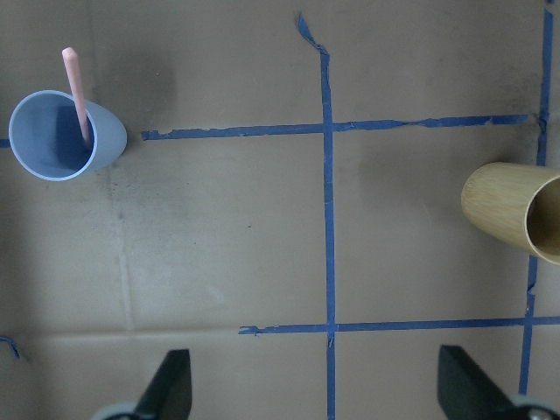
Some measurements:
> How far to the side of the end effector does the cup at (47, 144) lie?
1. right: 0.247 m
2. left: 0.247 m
2.
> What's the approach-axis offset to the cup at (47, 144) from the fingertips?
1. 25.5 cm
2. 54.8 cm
1.
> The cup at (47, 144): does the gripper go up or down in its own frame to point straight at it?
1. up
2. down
1.
